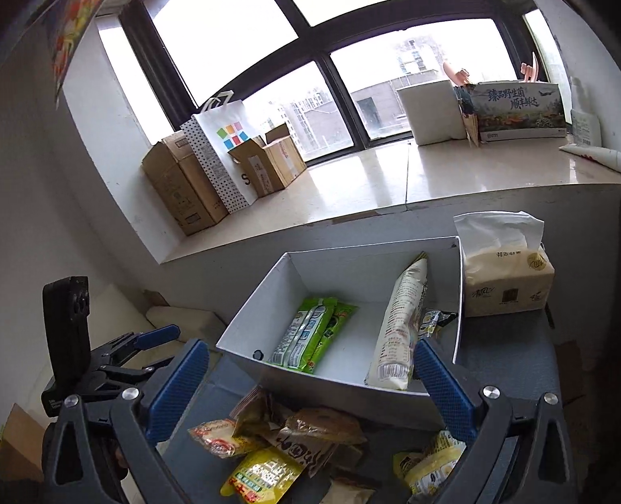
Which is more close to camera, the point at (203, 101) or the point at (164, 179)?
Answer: The point at (164, 179)
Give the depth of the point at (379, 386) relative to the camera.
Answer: 205 millimeters
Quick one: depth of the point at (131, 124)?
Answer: 762 millimeters
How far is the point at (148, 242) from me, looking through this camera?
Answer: 831 millimeters
